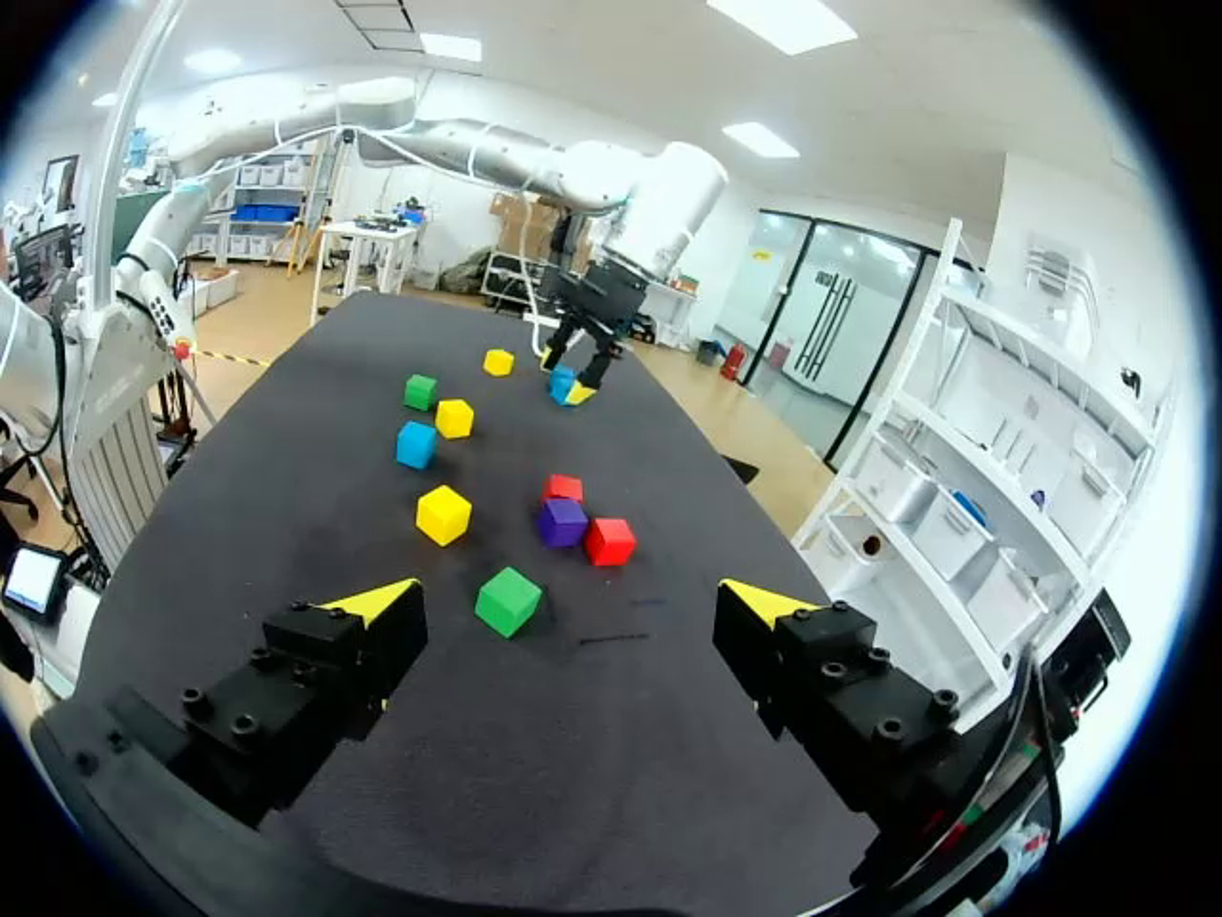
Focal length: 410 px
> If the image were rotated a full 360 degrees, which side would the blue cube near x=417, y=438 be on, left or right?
Left
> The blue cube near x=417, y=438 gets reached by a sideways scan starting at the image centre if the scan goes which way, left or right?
Left
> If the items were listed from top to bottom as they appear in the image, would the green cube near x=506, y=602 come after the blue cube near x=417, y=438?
Yes
